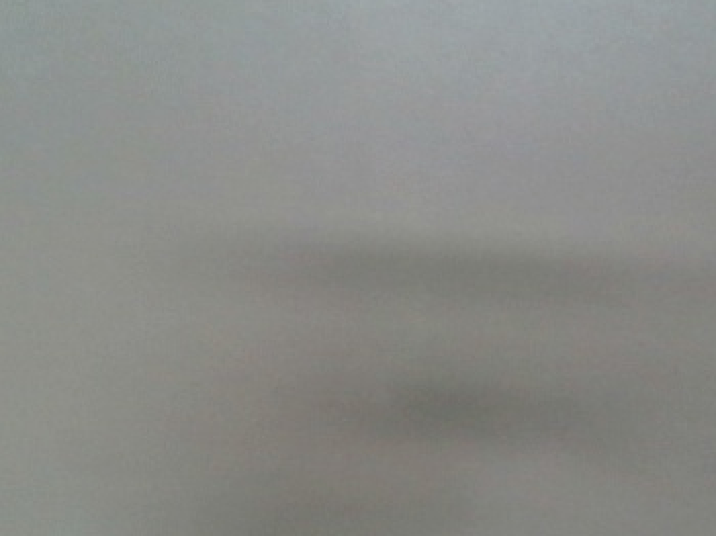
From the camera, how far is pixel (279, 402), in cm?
About 53.0 cm from the camera.
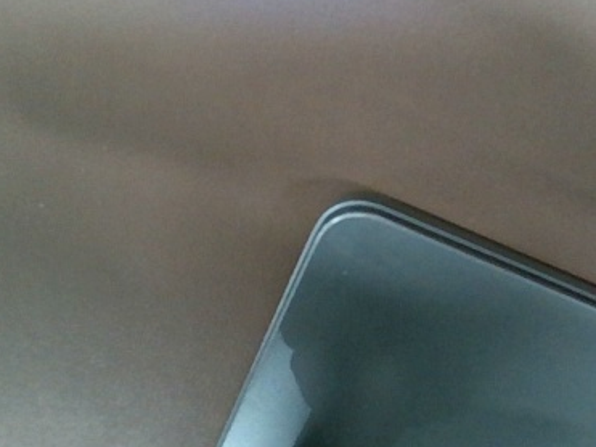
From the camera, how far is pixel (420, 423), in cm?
About 15.3 cm from the camera.
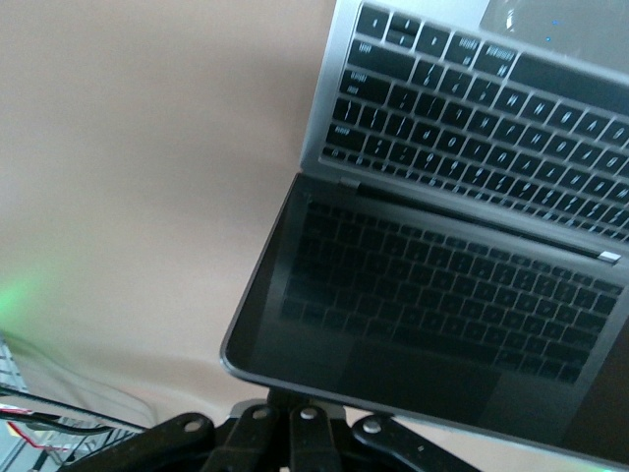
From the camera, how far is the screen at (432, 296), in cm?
About 22.2 cm from the camera.
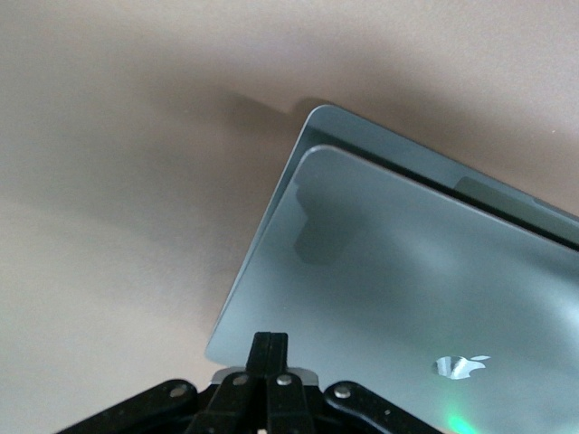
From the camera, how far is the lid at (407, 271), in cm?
About 21.8 cm from the camera.
